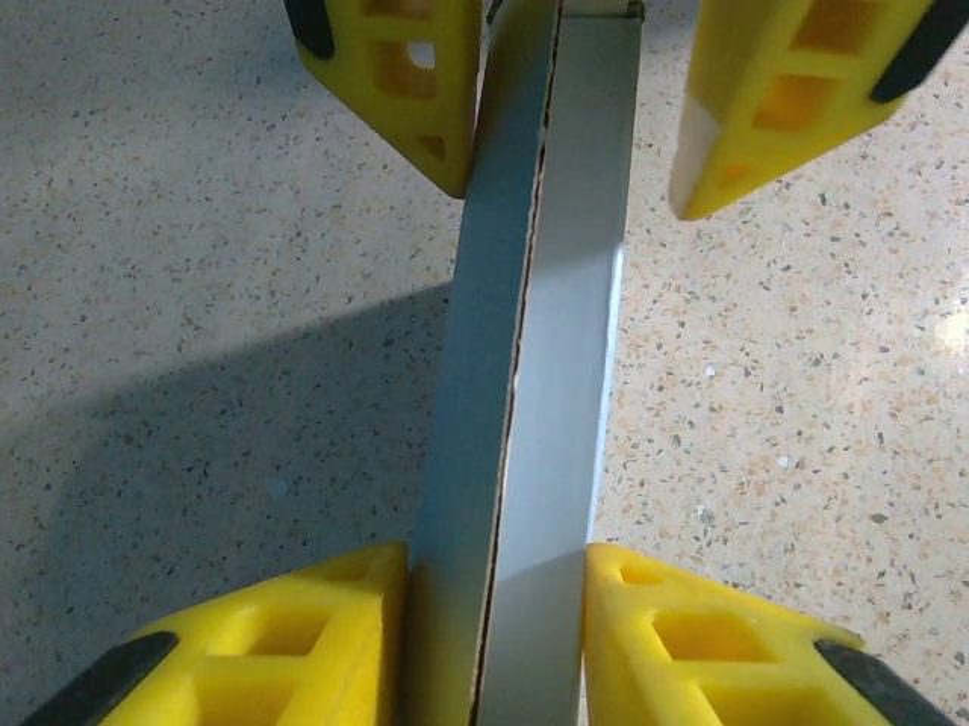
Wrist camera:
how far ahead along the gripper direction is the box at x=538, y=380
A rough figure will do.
1 cm
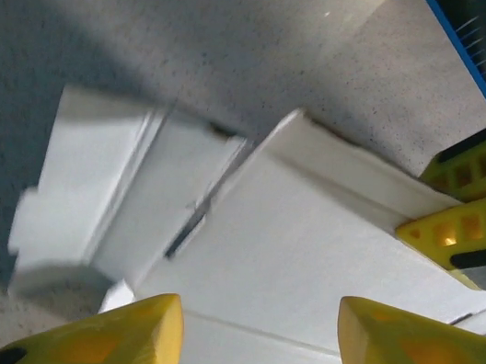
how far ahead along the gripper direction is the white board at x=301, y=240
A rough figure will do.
7 cm
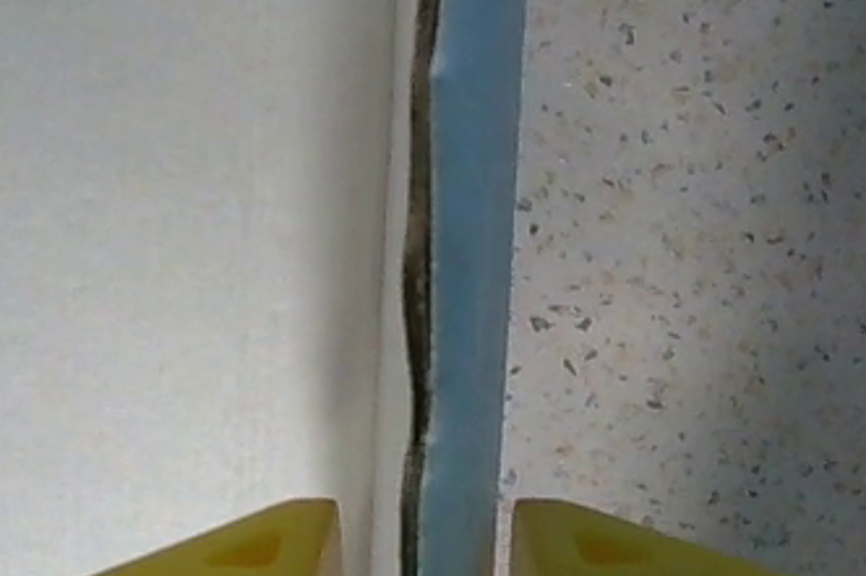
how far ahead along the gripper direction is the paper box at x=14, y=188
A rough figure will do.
13 cm
